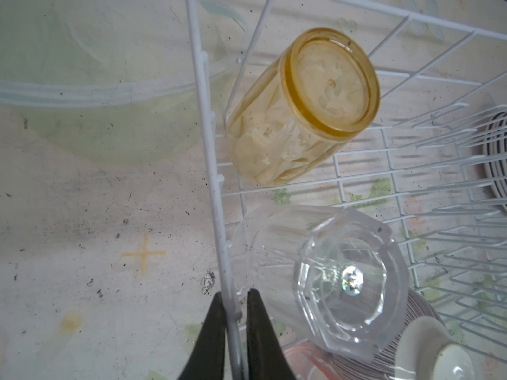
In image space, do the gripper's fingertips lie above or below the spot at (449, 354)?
above
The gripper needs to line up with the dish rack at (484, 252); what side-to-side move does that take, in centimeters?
37.7 to the right
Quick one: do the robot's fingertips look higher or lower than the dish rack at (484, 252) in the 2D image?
lower
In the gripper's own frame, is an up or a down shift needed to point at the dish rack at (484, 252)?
down
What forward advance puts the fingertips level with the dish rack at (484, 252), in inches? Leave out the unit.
7.0
